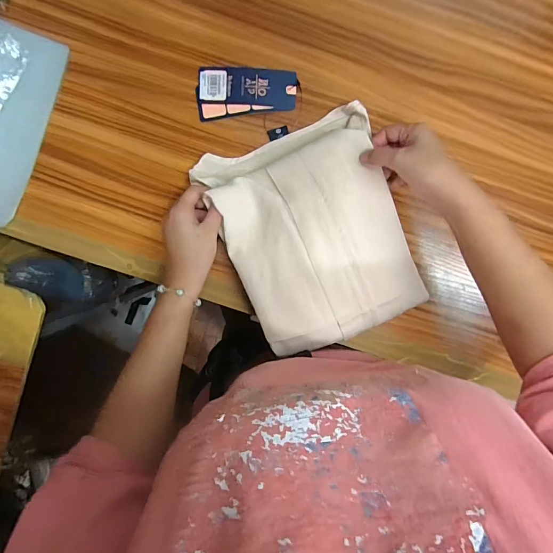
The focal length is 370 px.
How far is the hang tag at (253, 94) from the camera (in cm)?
45.7
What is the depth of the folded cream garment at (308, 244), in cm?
45.0
